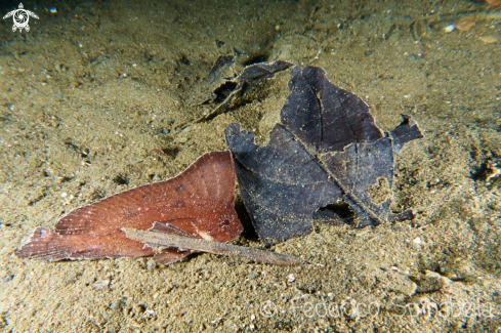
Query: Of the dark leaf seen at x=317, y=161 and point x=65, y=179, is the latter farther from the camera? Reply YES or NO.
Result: YES
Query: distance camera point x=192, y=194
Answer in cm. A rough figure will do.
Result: about 13 centimeters
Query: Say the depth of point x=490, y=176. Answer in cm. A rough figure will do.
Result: about 13 centimeters
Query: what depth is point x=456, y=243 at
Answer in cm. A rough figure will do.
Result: about 11 centimeters
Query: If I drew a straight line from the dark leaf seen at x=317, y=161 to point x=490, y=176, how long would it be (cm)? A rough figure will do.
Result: about 8 centimeters
